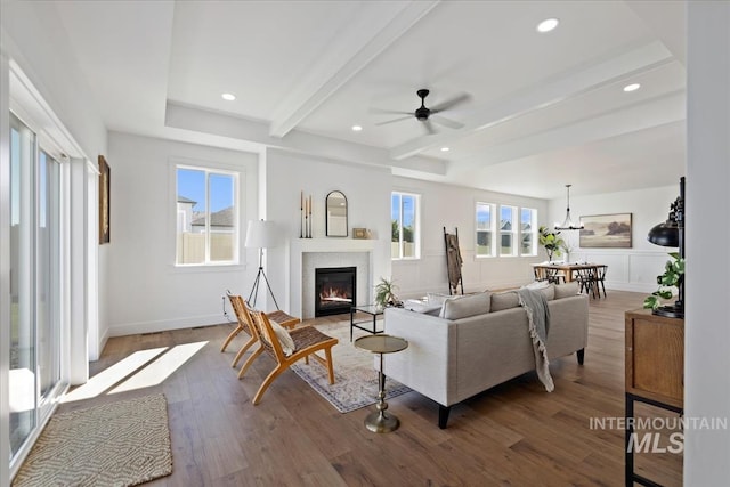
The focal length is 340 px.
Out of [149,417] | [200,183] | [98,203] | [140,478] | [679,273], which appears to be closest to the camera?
[679,273]

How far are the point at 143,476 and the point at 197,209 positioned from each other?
394cm

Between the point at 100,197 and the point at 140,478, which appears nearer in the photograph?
the point at 140,478

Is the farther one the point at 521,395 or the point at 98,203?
the point at 98,203

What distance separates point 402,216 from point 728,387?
6416 mm

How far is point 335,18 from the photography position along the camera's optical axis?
2729 millimetres

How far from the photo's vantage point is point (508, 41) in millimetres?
2977

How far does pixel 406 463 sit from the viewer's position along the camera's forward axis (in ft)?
6.39

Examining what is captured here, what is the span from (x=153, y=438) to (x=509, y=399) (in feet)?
8.45

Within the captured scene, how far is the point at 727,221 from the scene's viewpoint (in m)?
1.14

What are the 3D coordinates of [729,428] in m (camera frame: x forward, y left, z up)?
(1.13, -1.21, -0.61)

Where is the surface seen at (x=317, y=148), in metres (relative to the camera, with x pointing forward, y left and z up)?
(5.53, 0.77, 1.54)

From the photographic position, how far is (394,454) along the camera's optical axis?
2031mm

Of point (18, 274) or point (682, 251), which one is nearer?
point (682, 251)

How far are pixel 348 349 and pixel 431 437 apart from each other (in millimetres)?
1860

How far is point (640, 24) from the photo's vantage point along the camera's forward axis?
2744 millimetres

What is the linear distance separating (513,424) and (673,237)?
1.53 meters

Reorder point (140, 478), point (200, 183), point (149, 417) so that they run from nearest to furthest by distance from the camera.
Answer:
point (140, 478) < point (149, 417) < point (200, 183)

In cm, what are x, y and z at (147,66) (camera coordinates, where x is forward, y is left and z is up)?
(293, 187, 152)

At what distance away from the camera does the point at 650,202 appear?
27.8 feet

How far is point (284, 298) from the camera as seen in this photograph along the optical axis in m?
5.34

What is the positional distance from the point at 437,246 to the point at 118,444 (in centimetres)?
671

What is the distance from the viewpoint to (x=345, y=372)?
328 centimetres
